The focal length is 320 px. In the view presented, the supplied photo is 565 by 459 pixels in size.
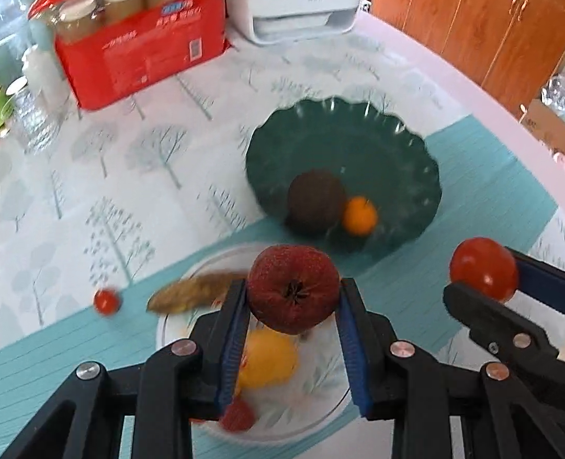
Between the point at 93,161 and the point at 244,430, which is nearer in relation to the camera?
the point at 244,430

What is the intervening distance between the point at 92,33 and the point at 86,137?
0.16 m

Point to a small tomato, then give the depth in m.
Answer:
[108, 301], 0.284 m

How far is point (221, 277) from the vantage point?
0.29 meters

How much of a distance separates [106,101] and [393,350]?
21.18 inches

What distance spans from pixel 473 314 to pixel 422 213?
0.26m

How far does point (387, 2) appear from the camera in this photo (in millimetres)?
1773

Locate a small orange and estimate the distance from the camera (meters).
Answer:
[360,215], 0.327 meters

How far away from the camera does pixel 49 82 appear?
401mm

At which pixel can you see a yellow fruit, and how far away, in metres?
[269,358], 0.245 metres

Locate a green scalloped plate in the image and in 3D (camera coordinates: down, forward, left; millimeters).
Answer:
(373,146), at (-111, 413, -124)

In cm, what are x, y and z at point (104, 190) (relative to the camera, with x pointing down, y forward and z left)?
(-4.8, 37.1, 23.2)

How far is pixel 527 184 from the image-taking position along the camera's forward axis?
1.337 ft

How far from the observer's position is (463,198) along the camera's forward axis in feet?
1.27

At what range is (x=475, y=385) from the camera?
0.218 feet

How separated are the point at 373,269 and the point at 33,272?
0.41 metres

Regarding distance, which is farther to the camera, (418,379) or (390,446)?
(390,446)

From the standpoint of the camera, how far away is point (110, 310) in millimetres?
285

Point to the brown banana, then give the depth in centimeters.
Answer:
[195, 298], 28.5 centimeters

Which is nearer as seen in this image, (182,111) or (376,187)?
(376,187)

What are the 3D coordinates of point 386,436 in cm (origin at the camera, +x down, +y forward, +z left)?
(20.0, 25.0, -9.8)

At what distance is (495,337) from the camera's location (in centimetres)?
9.6

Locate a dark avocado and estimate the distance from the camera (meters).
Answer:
(316, 201), 0.309 meters
